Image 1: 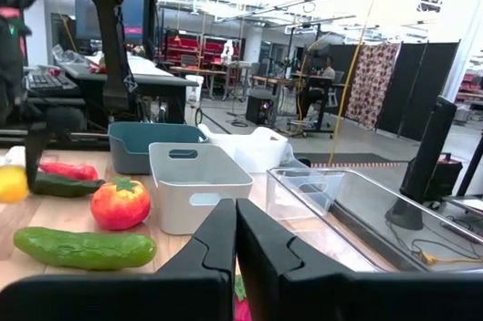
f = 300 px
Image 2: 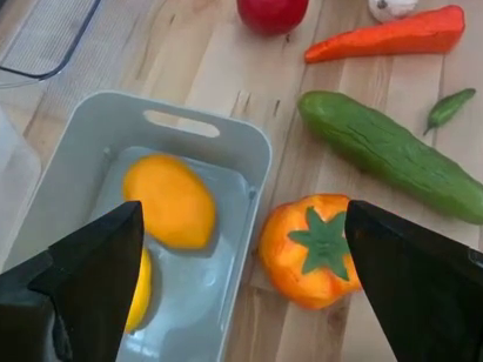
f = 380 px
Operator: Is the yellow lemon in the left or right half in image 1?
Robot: Left.
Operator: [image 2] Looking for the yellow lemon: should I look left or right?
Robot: Left.
